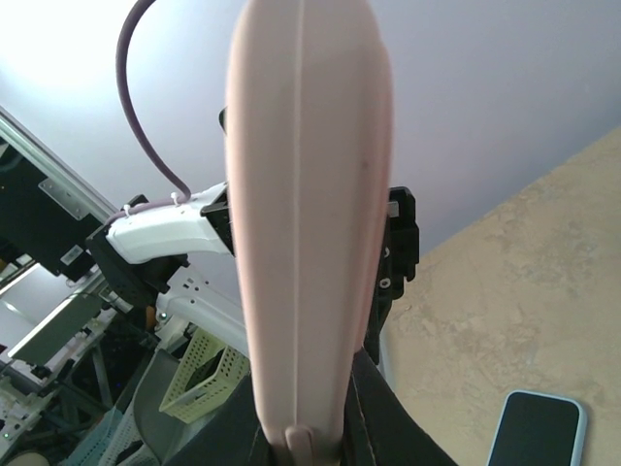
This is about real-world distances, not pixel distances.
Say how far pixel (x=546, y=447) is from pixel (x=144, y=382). 96.9 cm.
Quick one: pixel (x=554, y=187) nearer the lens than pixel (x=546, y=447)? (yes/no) No.
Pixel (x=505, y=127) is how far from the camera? 68.9 cm.
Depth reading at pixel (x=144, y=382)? 102.1 cm.
